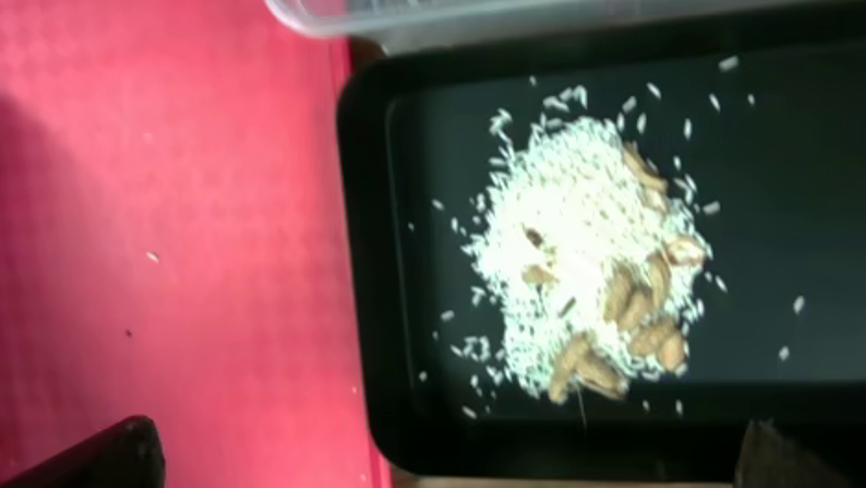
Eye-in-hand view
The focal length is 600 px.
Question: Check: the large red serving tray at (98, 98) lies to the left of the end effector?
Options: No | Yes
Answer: Yes

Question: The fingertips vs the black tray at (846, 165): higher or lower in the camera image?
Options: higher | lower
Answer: lower

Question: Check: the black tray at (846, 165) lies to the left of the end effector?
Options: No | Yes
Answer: No

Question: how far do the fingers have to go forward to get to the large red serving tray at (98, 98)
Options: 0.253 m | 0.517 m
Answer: 0.253 m

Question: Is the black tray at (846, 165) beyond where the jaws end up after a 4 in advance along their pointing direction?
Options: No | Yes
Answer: Yes

